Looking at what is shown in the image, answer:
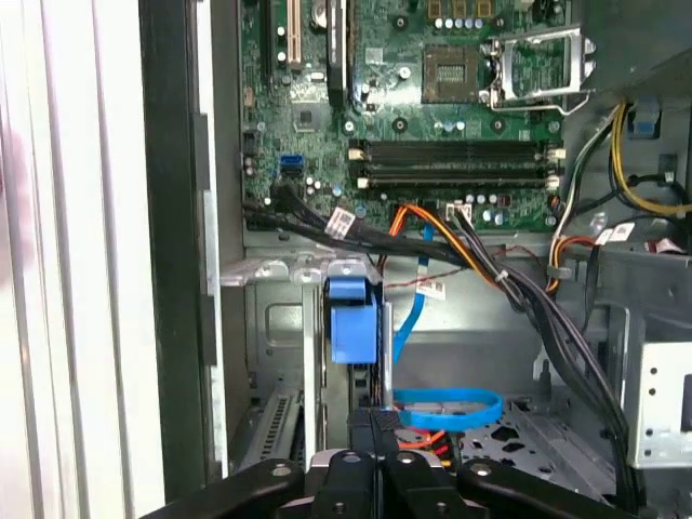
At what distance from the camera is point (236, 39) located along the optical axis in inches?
12.56

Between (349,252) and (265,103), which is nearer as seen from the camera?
(349,252)

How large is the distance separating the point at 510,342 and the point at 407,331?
124 mm

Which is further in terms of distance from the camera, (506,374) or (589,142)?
(506,374)

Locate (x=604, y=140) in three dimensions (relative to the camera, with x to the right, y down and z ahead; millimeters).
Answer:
(196, -95, 319)

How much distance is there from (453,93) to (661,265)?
185 millimetres

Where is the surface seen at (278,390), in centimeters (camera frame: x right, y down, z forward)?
(-5.4, 10.4, 35.5)

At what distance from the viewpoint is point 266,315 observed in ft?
1.16

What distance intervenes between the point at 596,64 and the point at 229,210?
27.2cm

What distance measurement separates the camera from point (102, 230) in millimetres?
351

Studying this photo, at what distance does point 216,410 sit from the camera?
19.1 cm

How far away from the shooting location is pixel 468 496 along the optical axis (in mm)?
110

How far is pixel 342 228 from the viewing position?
26.6 cm

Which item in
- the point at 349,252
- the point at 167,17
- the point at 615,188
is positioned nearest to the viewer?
the point at 167,17

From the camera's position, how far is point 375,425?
15.2 cm

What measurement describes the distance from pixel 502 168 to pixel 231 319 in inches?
9.08

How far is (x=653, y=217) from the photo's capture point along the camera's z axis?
0.33m

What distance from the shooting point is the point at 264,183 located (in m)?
0.33

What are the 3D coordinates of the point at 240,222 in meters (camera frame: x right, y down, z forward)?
(-0.079, -0.033, 0.327)

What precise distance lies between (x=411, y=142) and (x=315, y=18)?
11.4 centimetres

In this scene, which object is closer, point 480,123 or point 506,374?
point 480,123

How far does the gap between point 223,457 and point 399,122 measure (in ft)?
0.84

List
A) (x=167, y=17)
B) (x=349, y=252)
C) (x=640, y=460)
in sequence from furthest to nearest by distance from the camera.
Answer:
(x=349, y=252)
(x=640, y=460)
(x=167, y=17)
